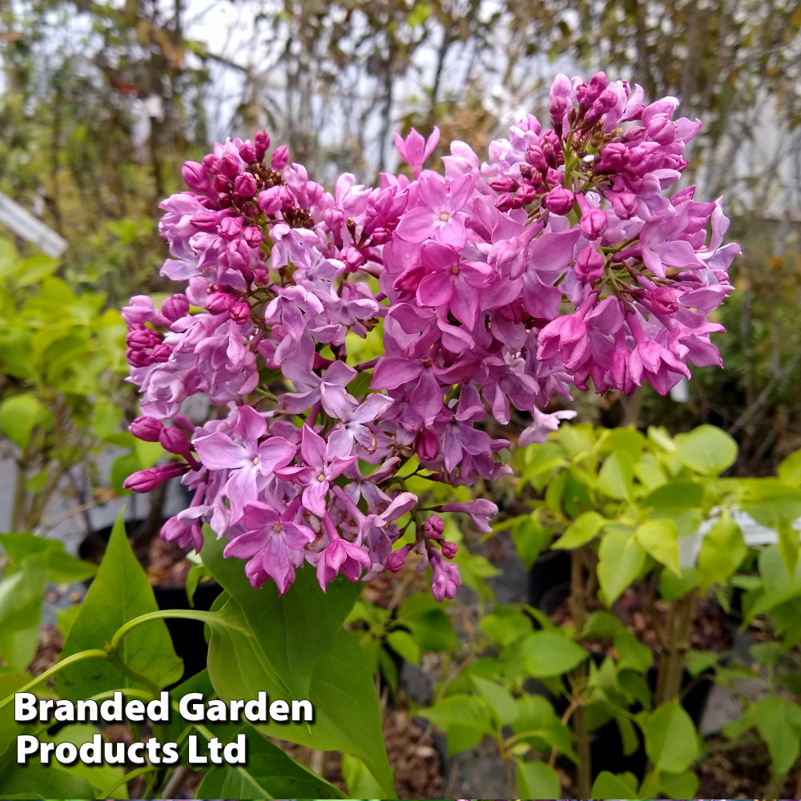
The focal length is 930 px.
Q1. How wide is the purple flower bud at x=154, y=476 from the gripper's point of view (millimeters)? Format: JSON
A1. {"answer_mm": 4}

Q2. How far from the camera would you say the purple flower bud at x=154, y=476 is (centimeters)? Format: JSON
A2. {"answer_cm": 21.6}

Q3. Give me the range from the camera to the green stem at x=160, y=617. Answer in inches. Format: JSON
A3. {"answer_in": 8.0}

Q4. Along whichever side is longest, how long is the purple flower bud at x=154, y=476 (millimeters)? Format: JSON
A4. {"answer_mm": 16}

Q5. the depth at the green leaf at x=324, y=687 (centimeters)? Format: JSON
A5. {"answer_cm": 20.5}

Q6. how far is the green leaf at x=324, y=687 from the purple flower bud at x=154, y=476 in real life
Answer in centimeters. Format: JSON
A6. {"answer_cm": 6.2}

